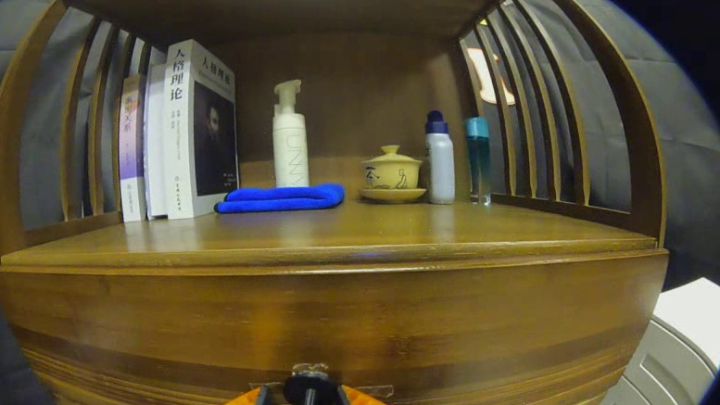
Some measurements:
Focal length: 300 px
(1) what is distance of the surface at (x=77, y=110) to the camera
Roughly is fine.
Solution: It's roughly 9 inches from the lens.
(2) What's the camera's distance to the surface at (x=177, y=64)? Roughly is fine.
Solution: Close to 11 inches.
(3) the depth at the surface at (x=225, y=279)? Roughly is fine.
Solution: The surface at (x=225, y=279) sits about 5 inches away.
